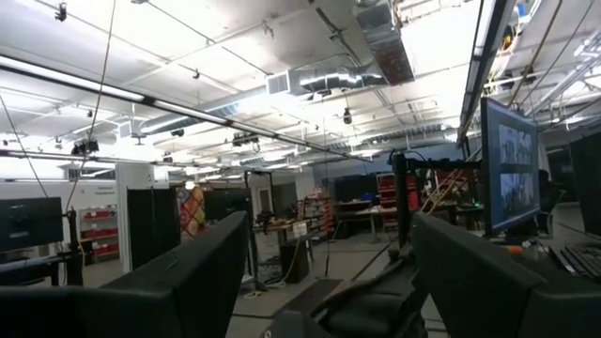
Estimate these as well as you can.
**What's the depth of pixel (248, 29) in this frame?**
Close to 328.9cm.

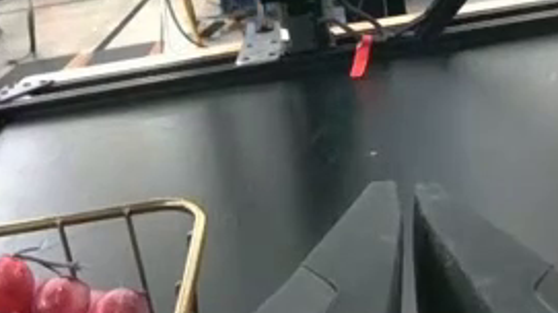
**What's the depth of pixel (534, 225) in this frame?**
Close to 38.7cm.

